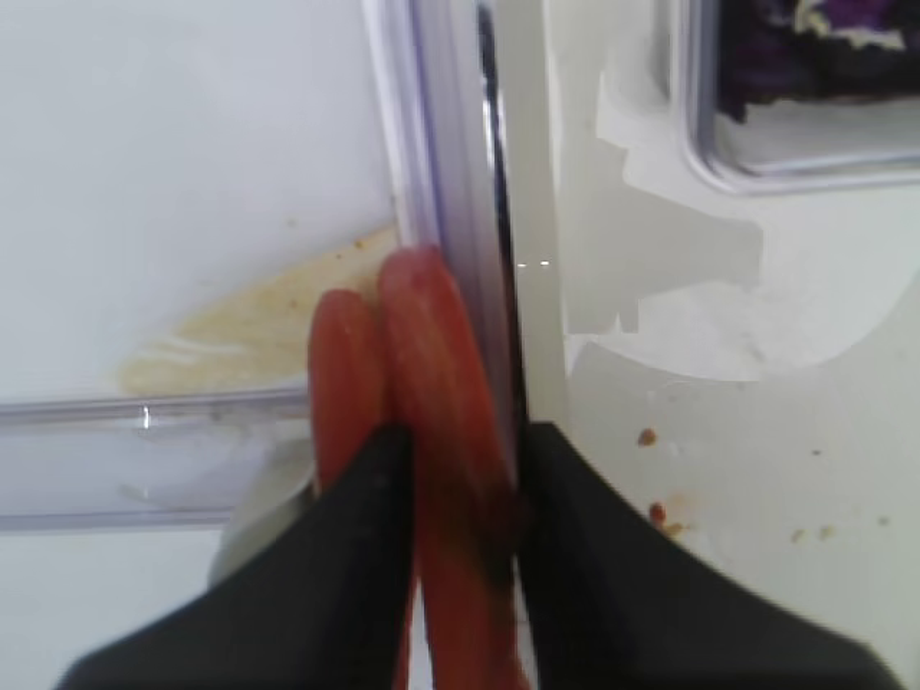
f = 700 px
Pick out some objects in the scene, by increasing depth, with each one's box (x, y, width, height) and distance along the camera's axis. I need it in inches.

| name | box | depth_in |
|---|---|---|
| purple shredded cabbage | [719, 0, 201, 122] | 4.3 |
| clear plastic tray | [0, 0, 510, 529] | 5.7 |

